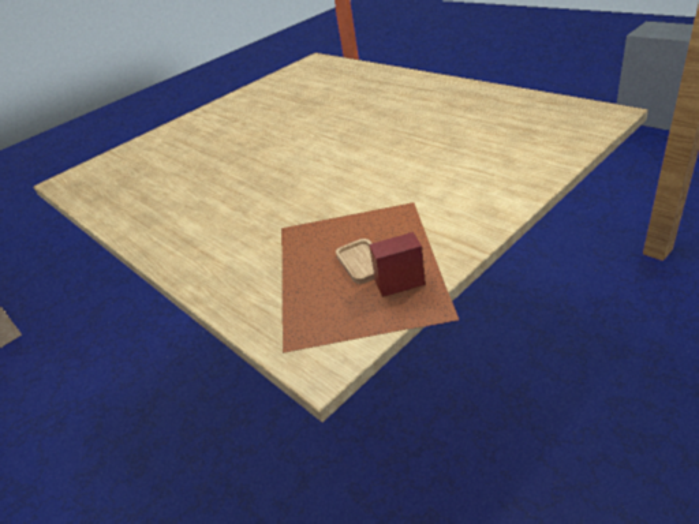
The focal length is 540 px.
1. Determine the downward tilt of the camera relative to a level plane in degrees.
38°
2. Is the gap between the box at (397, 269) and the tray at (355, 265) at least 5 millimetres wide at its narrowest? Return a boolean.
True
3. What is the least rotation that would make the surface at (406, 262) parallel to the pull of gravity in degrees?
0°
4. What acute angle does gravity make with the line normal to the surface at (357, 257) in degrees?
0°
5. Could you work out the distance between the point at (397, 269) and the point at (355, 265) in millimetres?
132 millimetres
